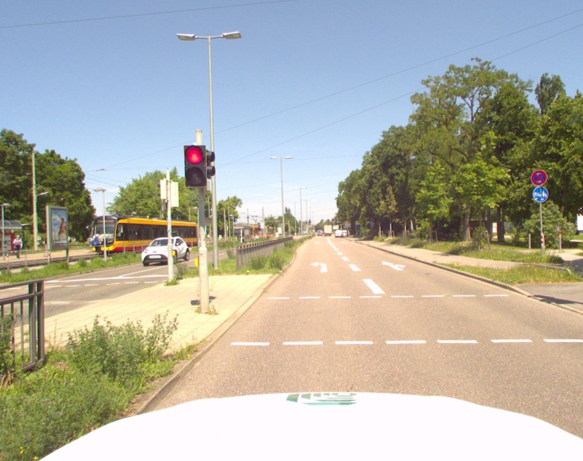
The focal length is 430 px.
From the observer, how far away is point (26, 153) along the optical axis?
56593 millimetres

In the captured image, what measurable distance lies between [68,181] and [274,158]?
137 ft

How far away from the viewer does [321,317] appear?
24.9ft

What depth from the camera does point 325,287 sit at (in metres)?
11.6

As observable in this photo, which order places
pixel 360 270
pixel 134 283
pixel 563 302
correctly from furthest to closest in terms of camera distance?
pixel 360 270 > pixel 134 283 > pixel 563 302

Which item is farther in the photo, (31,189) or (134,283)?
(31,189)

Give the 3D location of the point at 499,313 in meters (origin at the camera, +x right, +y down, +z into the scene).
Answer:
(3.72, 1.46, 7.50)

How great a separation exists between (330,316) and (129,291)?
743cm

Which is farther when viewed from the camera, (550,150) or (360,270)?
(550,150)

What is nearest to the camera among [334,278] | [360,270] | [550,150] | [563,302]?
[563,302]

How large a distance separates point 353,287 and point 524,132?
1221 inches

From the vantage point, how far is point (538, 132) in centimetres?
3353

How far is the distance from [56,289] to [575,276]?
15265 millimetres

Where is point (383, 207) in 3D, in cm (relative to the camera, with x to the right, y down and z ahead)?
(1267, -307, 5831)

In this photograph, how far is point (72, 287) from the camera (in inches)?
589

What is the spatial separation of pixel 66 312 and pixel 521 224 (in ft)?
99.3

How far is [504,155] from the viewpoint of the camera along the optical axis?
117 feet

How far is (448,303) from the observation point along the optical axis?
871cm

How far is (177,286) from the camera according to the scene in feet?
40.3

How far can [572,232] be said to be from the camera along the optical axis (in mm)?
24907

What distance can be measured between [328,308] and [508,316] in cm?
323

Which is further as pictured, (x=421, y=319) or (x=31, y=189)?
(x=31, y=189)

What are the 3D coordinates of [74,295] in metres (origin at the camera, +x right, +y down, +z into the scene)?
(-5.97, 1.78, 12.33)
